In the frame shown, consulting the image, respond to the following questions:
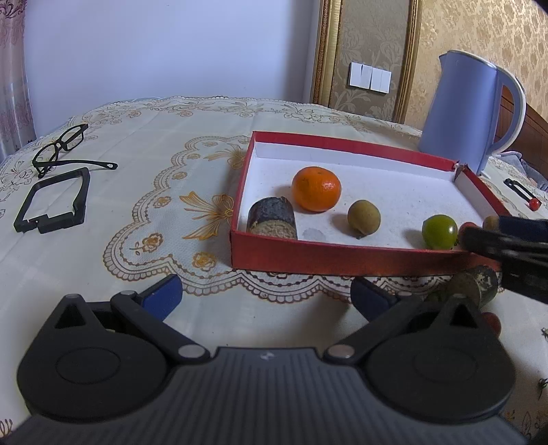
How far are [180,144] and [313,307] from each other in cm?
28.9

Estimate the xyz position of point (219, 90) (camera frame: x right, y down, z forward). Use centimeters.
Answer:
(-17.2, -45.7, 83.1)

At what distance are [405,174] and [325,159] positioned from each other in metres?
0.118

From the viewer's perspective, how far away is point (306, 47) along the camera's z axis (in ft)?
2.521

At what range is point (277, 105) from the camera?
56.0cm

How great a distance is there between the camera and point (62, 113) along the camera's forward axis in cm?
74.2

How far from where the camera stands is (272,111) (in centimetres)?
49.9

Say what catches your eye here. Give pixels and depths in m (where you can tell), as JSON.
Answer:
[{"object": "brown longan", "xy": [363, 217], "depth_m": 0.192}, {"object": "red box lid", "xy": [329, 259], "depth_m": 0.157}, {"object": "blue electric kettle", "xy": [471, 111], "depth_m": 0.309}, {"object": "orange mandarin", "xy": [317, 188], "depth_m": 0.209}, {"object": "red fruit", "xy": [493, 320]}, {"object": "green tomato", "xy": [439, 232], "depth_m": 0.181}]

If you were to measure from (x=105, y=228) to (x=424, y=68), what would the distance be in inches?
46.27

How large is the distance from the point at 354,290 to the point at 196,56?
0.913 meters

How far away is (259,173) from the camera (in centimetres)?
27.6

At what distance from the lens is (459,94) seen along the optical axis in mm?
312

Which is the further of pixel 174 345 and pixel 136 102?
pixel 136 102

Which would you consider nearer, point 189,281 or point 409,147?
point 189,281

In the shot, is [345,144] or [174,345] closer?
[174,345]

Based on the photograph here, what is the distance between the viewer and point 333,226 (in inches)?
8.36

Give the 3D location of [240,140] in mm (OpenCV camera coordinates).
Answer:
(-38, -110, 355)

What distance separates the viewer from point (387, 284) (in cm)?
16.6
